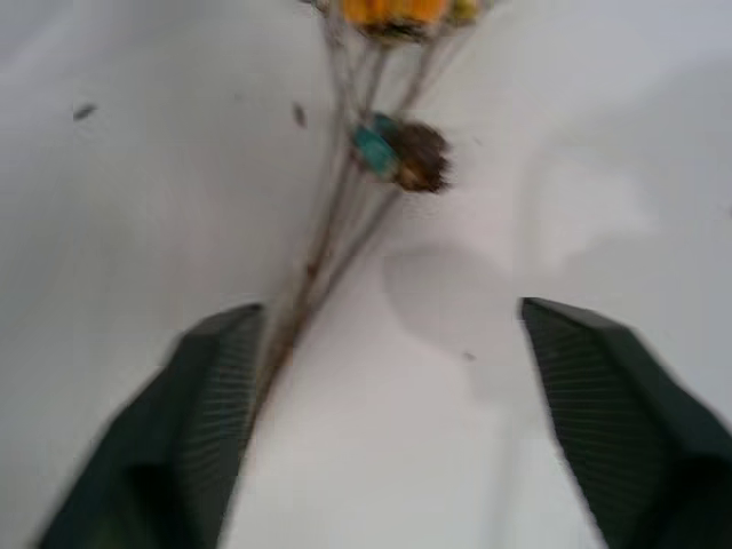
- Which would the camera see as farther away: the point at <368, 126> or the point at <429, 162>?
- The point at <368, 126>.
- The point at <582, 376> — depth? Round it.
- Roughly 0.08 m.
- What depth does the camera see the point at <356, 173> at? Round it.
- Roughly 0.16 m.
